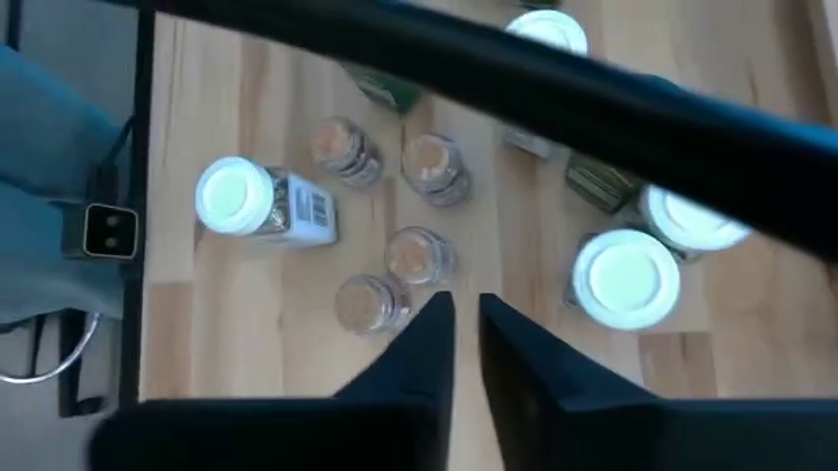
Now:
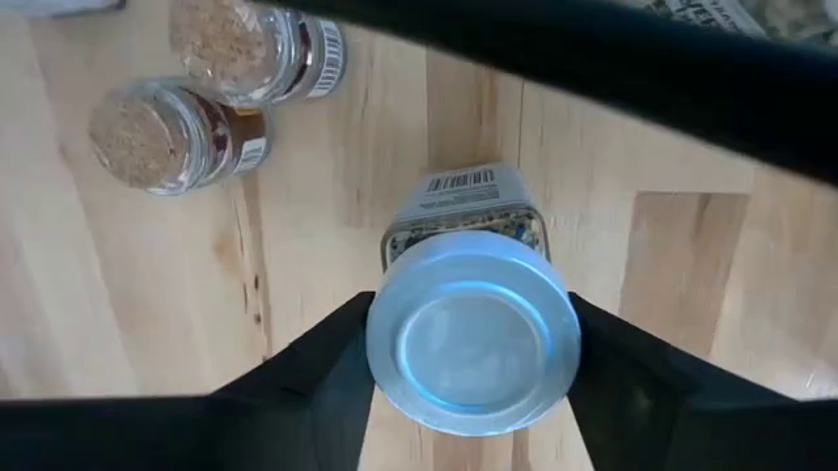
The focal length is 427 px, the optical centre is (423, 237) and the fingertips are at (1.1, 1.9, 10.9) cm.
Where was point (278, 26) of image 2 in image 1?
[436, 251]
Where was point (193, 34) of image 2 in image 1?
[397, 254]
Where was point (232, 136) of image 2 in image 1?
[397, 305]
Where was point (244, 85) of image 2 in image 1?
[418, 276]
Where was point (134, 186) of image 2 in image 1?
[349, 331]
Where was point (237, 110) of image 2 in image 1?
[400, 291]
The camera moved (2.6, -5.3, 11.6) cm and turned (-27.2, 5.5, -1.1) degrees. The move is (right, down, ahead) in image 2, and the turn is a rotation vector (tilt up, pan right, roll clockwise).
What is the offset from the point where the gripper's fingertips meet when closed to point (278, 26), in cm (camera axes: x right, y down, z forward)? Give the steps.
Same point in image 1: (436, 251)
Lens distortion: small
Corrected for the turn = (436, 251) rotated by (27.2, -5.5, 1.1) degrees = (395, 34)
Parallax in x = 395 - 278 = 117 px
Pixels from centre = 395 - 423 = -28 px
Depth = (focal length * move right - pixels from centre * move ahead) / parallax = (427 * 2.6 - (-28) * 11.6) / 117 = (1110.2 - (-324.8)) / 117 = 1435 / 117 = 12.3 cm
Right of the camera = (x - centre x) * depth / focal length = (278 - 423) * 12.3 / 427 = -4.2 cm
Down from the camera = (y - centre y) * depth / focal length = (26 - 237) * 12.3 / 427 = -6.1 cm
From the fingertips = (right, down, depth) - fingertips = (-4.2, -6.1, 12.3) - (1.1, 1.9, 10.9) = (-5.3, -8.0, 1.4) cm
Between the fingers? no
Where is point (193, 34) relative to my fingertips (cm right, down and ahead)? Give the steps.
Same point in image 1: (397, 254)
Lens distortion: small
Corrected for the turn = (397, 254) rotated by (27.2, -5.5, 1.1) degrees = (352, 36)
Parallax in x = 352 - 193 = 159 px
Pixels from centre = 352 - 423 = -71 px
Depth = (focal length * move right - pixels from centre * move ahead) / parallax = (427 * 2.6 - (-71) * 11.6) / 159 = (1110.2 - (-823.6)) / 159 = 1933.8 / 159 = 12.2 cm
Right of the camera = (x - centre x) * depth / focal length = (193 - 423) * 12.2 / 427 = -6.6 cm
Down from the camera = (y - centre y) * depth / focal length = (34 - 237) * 12.2 / 427 = -5.8 cm
From the fingertips = (right, down, depth) - fingertips = (-6.6, -5.8, 12.2) - (1.1, 1.9, 10.9) = (-7.7, -7.7, 1.3) cm
Between the fingers? no
